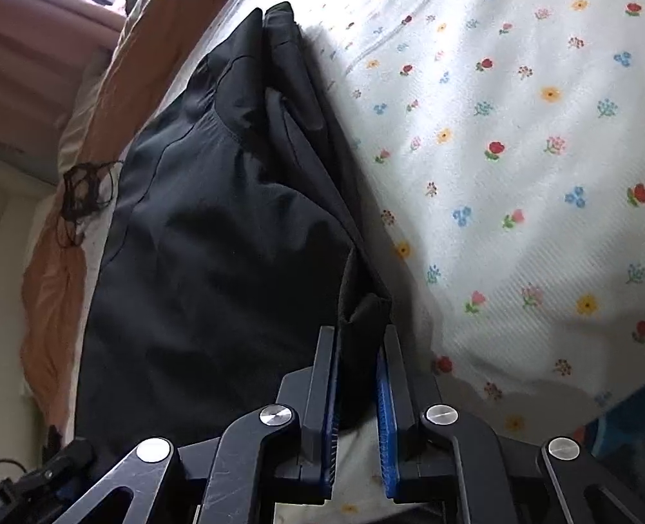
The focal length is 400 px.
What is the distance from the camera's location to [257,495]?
6.0cm

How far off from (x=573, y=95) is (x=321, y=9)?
27.1 cm

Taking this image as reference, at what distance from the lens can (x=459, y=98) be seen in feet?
0.506

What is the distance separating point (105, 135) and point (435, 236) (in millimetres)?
1011

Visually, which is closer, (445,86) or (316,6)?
(445,86)

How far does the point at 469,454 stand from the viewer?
0.067 metres

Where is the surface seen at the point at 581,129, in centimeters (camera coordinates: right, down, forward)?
(8.9, -4.5, 11.0)

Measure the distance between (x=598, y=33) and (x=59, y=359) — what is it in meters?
1.190

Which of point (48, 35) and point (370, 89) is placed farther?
point (48, 35)

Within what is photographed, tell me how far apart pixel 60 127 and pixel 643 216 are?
1970 millimetres

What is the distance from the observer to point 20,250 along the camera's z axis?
1.337m

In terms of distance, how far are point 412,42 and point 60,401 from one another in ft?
3.252

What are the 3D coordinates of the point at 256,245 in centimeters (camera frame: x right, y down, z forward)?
(-3.0, -0.7, 17.6)

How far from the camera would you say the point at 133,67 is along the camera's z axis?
0.821 metres

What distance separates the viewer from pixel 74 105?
4.852ft

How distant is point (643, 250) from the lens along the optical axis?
8.4 cm

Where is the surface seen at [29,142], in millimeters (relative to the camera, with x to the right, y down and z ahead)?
(-1467, -557, 1505)

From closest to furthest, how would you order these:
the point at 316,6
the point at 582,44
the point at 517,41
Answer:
1. the point at 582,44
2. the point at 517,41
3. the point at 316,6

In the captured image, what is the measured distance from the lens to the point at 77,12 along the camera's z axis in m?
1.163

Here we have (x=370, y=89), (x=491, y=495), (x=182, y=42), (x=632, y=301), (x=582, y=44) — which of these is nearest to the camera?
(x=491, y=495)

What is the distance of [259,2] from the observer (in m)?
0.498

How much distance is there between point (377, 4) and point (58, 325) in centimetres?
105.7

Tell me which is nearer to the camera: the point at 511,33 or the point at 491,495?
the point at 491,495
